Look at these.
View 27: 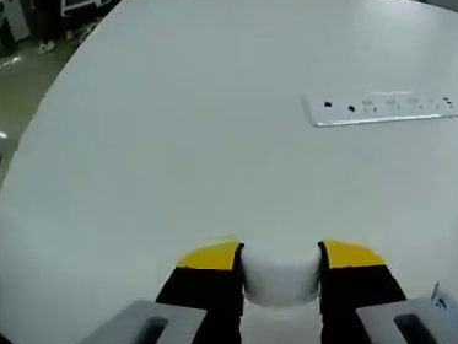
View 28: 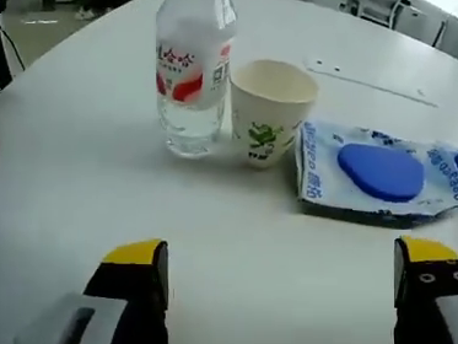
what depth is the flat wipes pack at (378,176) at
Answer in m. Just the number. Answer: 0.224
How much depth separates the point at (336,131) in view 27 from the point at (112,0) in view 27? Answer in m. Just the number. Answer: 1.559
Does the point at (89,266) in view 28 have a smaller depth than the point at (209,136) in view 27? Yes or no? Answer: yes
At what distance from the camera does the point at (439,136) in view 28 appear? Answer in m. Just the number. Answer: 0.309
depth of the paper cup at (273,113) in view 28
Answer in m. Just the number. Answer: 0.183
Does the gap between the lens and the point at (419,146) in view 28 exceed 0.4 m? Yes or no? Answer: no
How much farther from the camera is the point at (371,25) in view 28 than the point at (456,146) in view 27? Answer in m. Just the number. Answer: 0.461
